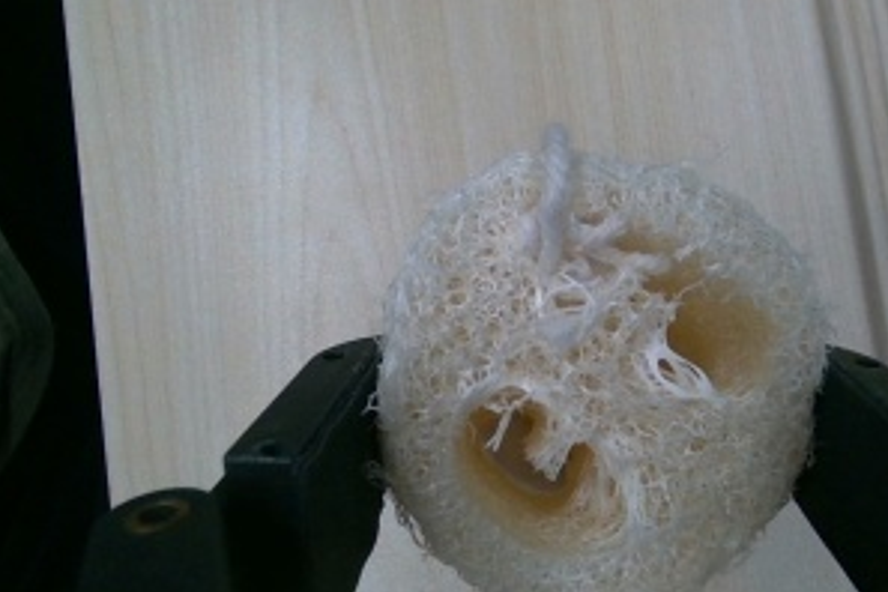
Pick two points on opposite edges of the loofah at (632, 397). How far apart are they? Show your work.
Actual size ~ 4.8 cm
Opposite edges: (386, 323), (804, 449)
Apparent size = sqrt((804 - 386)**2 + (449 - 323)**2) = 437 px
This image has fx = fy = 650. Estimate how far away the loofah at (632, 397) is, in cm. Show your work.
Depth = focal length * actual size / apparent size = 650 * 4.8 / 437 = 7.1 cm
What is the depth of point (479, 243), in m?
0.07
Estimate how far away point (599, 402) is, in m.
0.07
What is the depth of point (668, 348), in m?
0.07
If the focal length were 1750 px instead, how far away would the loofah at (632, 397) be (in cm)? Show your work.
Depth = focal length * actual size / apparent size = 1750 * 4.8 / 437 = 19.2 cm
